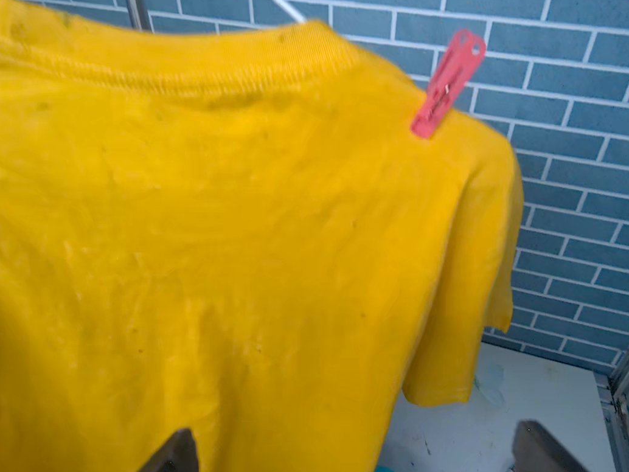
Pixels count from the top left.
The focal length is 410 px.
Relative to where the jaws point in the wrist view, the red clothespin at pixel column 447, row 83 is 1.7 inches up.
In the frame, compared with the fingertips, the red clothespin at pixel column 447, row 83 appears higher.
